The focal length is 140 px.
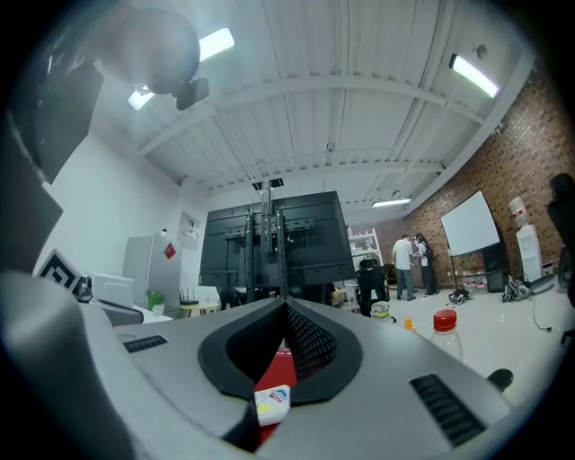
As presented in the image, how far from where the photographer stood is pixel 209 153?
1966mm

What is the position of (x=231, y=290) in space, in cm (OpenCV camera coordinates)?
(-109.5, 120.0, 241.7)

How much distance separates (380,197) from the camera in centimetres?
371.7

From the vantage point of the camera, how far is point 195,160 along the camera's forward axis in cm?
203.6

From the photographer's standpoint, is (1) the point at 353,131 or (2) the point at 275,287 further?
(1) the point at 353,131

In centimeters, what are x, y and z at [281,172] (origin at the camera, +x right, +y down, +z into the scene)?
(-12.1, -115.0, 266.3)

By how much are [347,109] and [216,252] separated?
2410 mm

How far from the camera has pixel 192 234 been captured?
7.445 ft

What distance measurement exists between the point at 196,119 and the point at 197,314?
2.754m

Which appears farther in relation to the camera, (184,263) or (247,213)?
(184,263)

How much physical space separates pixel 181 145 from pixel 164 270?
193.4 centimetres

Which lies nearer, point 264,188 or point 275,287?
point 275,287

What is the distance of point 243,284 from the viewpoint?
923 mm

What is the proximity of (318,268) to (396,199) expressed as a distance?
3755 mm

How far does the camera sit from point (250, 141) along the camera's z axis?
75.03 inches

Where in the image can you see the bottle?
(446, 339)

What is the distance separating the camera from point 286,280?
31.21 inches

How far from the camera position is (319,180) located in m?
2.930
